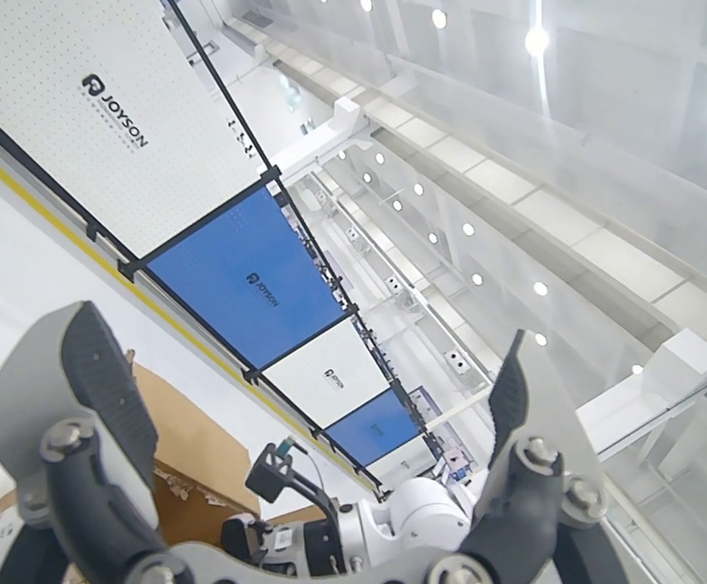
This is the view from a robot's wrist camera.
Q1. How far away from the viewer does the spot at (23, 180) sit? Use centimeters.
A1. It's roughly 194.7 cm from the lens.

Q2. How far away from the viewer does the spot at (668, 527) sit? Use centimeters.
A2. It's roughly 805.9 cm from the lens.

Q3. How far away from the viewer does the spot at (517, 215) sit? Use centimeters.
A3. It's roughly 784.4 cm from the lens.

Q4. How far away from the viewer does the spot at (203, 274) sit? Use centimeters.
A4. It's roughly 279.5 cm from the lens.

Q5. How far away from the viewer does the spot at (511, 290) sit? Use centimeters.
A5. It's roughly 911.6 cm from the lens.

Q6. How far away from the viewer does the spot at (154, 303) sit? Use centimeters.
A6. It's roughly 263.7 cm from the lens.

